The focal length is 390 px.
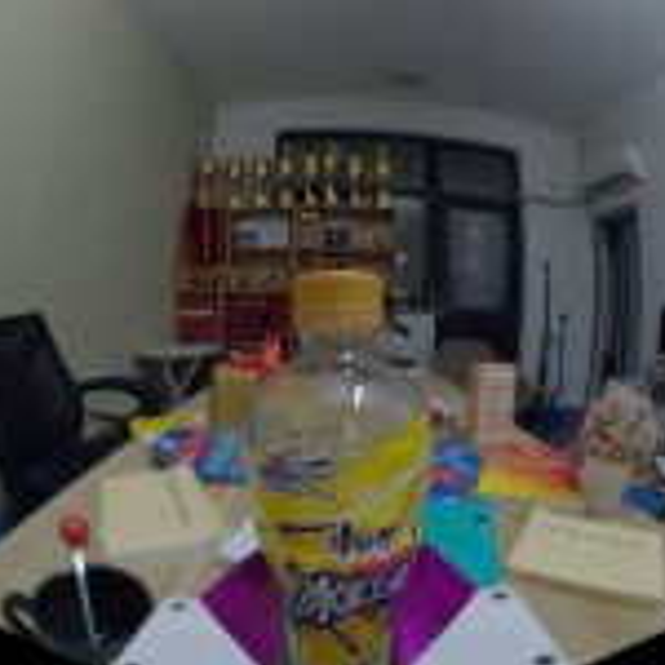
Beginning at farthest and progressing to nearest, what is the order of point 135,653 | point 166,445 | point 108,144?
point 108,144 > point 166,445 > point 135,653

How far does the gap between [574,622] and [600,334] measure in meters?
4.000

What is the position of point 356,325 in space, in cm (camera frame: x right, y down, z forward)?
(0.7, -0.2, 10.7)

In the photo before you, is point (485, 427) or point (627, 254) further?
point (627, 254)

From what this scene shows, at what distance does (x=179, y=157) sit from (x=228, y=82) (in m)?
0.877

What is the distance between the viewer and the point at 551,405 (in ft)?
10.540

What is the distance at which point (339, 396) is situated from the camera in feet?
0.320

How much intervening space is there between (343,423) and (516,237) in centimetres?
386.3

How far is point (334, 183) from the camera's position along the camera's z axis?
3.197m

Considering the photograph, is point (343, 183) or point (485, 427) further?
point (343, 183)

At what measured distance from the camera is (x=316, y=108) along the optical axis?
10.898 feet

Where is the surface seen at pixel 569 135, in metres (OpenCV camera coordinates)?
(2.563, -2.295, 3.249)

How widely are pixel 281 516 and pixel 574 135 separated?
4.698m

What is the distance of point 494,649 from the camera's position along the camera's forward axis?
0.062m

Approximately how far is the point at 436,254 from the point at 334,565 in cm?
354.3

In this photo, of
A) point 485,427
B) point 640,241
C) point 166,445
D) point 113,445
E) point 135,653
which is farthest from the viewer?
point 640,241

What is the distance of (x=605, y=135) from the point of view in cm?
262.7

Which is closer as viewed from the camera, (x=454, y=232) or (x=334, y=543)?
(x=334, y=543)

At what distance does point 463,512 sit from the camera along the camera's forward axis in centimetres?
38.5

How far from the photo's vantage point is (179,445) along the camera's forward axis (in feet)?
1.874

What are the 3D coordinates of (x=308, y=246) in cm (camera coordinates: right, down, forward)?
(-20.2, -72.8, 319.3)

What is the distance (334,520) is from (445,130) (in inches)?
156.26

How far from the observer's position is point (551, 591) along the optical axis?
24.6cm
